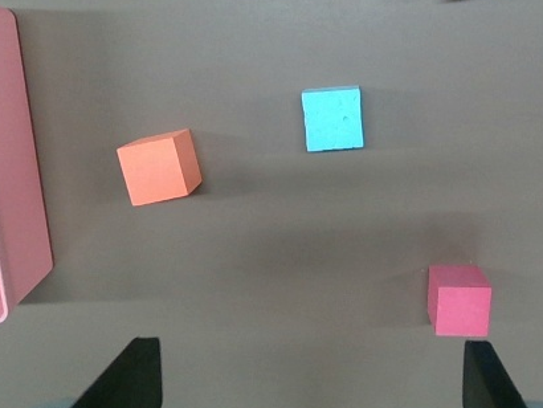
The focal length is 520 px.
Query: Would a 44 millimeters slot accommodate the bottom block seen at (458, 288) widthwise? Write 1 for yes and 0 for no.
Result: 0
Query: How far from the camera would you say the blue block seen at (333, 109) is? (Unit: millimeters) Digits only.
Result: 513
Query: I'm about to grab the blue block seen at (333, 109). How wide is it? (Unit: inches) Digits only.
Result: 2.2
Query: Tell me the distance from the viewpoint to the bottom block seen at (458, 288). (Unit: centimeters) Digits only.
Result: 55.5
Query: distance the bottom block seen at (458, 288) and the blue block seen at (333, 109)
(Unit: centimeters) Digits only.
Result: 23.6
